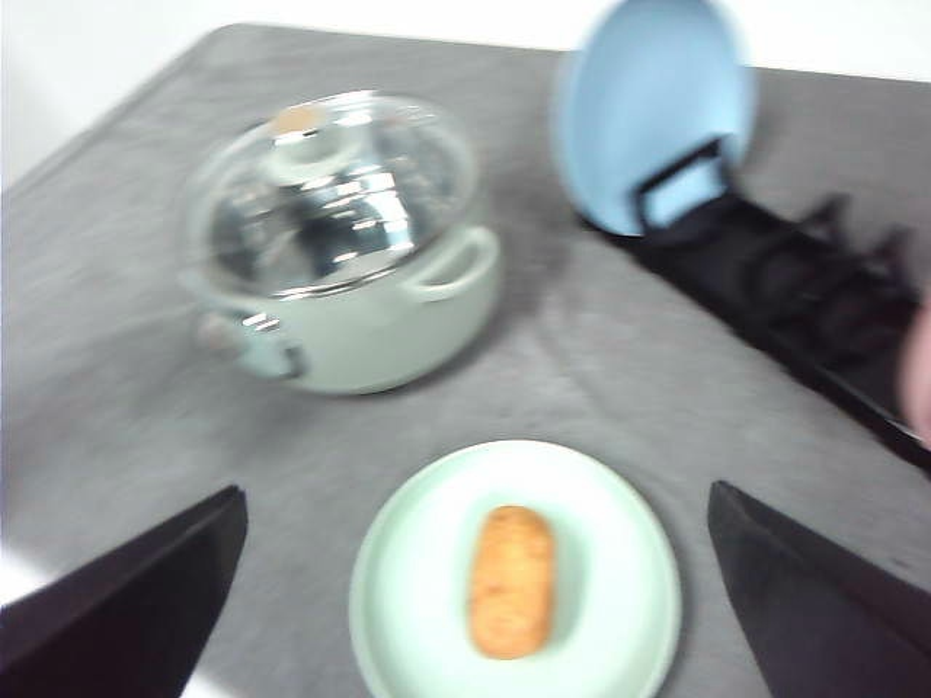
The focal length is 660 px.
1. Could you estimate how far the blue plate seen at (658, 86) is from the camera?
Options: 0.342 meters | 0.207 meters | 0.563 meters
0.563 meters
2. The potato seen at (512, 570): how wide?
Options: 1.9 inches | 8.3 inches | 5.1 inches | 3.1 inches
1.9 inches
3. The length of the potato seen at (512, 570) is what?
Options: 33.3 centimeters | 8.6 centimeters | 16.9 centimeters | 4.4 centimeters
8.6 centimeters
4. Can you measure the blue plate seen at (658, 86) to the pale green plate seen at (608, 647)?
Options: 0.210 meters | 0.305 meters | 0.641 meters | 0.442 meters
0.442 meters
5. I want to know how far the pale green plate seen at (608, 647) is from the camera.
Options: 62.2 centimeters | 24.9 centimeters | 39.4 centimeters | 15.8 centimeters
39.4 centimeters
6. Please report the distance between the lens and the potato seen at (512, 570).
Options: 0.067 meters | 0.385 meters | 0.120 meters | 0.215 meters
0.385 meters
